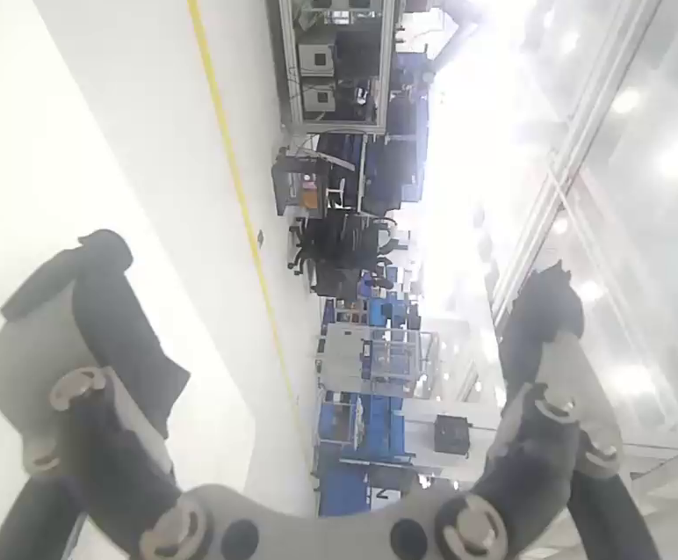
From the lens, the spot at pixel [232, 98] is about 2.28 metres away.
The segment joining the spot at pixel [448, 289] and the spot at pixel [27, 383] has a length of 7.16 metres.
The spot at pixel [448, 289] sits 6.96 metres from the camera.
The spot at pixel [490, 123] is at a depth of 5.79 metres.
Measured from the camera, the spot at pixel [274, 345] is 3.71 metres away.
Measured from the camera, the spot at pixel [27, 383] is 0.08 metres away.
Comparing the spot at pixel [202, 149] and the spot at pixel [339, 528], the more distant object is the spot at pixel [202, 149].
